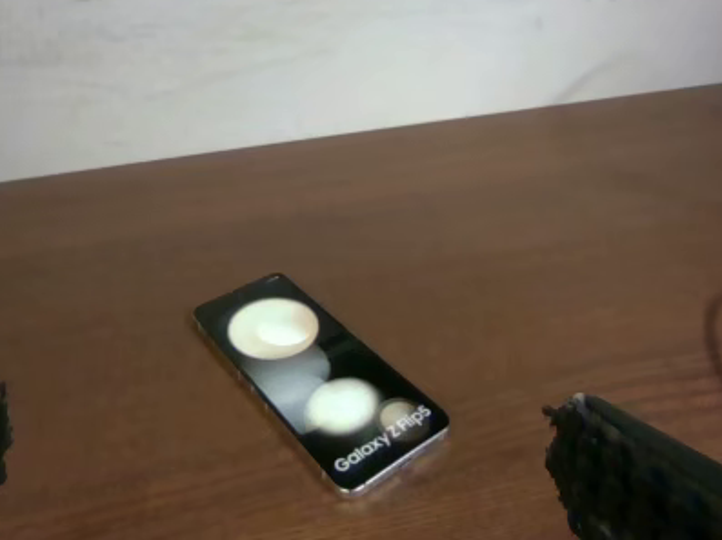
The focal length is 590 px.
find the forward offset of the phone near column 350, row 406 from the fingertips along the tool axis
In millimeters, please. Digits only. 164
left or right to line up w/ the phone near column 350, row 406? right
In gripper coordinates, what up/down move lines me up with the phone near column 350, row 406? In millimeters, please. down by 156
